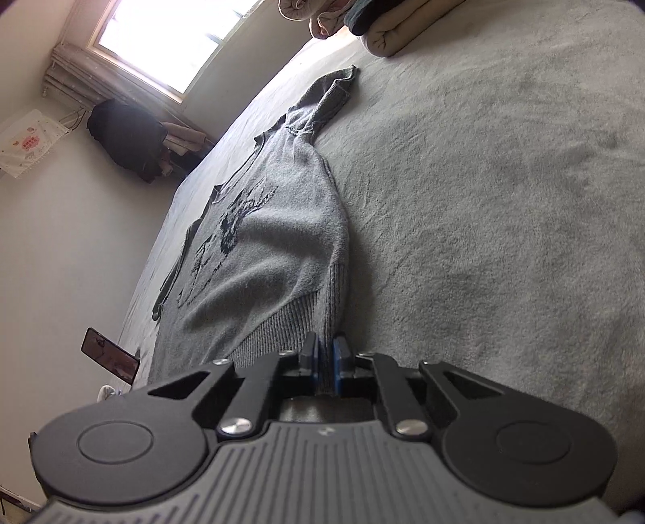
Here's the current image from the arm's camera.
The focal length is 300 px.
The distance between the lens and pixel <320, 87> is 380 millimeters.
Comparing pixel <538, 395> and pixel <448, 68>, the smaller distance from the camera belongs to pixel <538, 395>.
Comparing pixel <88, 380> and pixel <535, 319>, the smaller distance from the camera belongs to pixel <535, 319>.
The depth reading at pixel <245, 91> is 2244 millimeters.
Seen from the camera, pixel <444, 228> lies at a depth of 139 millimeters.
